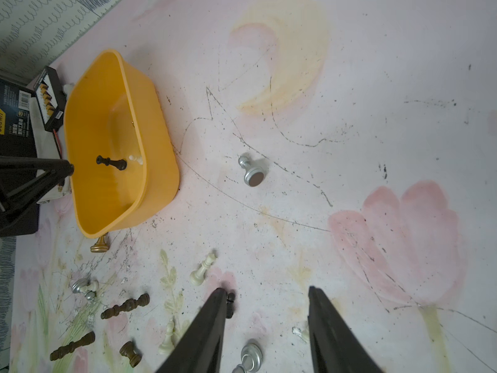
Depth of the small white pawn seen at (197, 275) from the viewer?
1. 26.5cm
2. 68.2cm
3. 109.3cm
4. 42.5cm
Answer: 1. 26.5cm
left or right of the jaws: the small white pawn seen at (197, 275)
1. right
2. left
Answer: 2. left
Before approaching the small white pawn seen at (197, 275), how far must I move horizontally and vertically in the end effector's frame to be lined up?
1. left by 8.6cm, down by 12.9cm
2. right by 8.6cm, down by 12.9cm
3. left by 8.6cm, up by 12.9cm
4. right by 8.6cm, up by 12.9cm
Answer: 1. left by 8.6cm, down by 12.9cm
